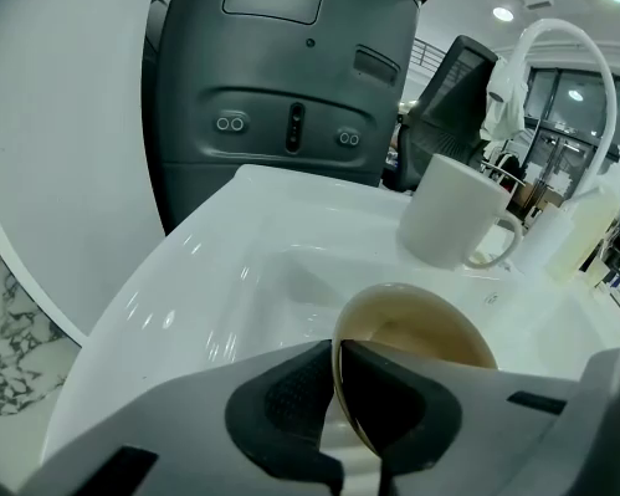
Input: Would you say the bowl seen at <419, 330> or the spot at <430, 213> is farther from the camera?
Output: the spot at <430, 213>
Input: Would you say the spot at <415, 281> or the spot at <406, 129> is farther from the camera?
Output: the spot at <406, 129>
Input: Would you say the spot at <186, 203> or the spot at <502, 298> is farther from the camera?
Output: the spot at <186, 203>
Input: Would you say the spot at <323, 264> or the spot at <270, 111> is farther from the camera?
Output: the spot at <270, 111>
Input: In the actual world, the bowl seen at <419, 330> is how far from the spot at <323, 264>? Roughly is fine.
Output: ~9 cm
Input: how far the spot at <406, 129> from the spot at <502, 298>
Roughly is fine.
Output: ~68 cm
